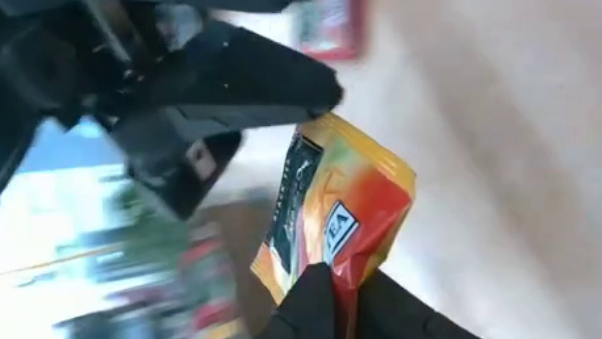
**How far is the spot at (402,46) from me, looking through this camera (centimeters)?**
17.2

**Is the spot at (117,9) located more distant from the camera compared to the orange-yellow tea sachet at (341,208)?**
Yes

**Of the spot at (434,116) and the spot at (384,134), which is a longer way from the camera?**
spot at (384,134)

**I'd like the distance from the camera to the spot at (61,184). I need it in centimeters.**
257.6

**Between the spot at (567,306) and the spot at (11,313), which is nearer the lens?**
spot at (567,306)

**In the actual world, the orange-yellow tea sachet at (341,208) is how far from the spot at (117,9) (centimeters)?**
9.6

